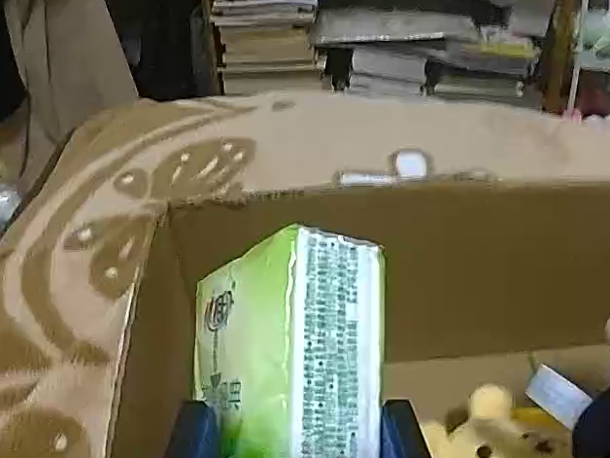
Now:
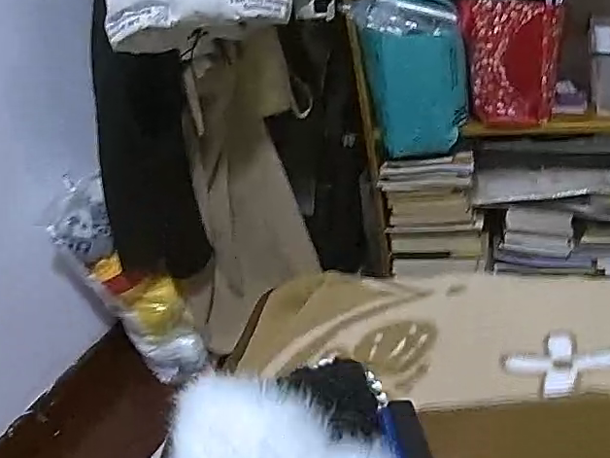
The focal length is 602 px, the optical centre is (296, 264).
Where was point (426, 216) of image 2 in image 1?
[263, 54]
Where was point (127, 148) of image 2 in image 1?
out of view
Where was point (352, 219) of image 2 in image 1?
[180, 59]
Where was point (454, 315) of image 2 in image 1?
[278, 131]
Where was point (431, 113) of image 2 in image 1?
out of view
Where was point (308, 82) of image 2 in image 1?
out of view
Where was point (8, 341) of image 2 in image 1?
out of view
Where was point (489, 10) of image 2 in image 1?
out of view
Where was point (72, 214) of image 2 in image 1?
out of view
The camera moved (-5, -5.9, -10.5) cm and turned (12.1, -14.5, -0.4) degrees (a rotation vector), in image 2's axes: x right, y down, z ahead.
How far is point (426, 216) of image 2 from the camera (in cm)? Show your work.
In image 1: (263, 54)
Lens distortion: too large to triangulate
Depth by eye ≈ 122.5 cm
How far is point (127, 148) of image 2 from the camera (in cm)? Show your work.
In image 1: out of view, so can't triangulate
Depth by eye ≈ 105.5 cm
